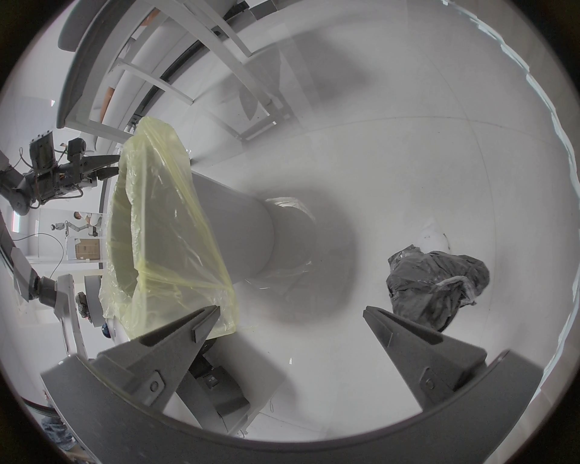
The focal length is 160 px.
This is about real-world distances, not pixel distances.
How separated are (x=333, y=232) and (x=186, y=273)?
0.227 m

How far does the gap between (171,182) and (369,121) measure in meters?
0.329

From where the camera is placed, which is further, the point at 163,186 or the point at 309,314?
the point at 309,314

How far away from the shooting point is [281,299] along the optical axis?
0.983ft

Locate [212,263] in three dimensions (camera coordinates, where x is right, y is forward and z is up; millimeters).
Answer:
(-57, 107, -23)

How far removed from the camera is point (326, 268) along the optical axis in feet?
0.878

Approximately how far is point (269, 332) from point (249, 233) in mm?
233

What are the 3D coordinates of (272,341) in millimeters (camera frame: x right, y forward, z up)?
(-37, 304, -243)

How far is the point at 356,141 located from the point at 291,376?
1.694 ft

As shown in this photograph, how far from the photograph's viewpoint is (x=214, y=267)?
4.20 inches

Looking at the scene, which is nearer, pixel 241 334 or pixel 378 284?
pixel 378 284

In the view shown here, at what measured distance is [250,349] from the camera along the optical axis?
1.077ft

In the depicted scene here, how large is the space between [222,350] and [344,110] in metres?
0.677

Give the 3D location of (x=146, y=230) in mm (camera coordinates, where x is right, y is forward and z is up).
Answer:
(-96, 82, 2)

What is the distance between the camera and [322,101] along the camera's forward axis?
10.85 inches

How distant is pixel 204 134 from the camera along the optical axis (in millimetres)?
438

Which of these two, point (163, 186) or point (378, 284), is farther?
point (378, 284)

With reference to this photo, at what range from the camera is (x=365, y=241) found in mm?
242

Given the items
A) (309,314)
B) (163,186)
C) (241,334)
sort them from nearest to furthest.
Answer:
(163,186) → (309,314) → (241,334)

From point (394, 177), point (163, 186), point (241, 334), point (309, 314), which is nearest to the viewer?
point (163, 186)

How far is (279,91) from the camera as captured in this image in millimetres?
323

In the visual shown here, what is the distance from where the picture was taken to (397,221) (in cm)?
22.1

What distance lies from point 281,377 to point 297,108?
2.079ft
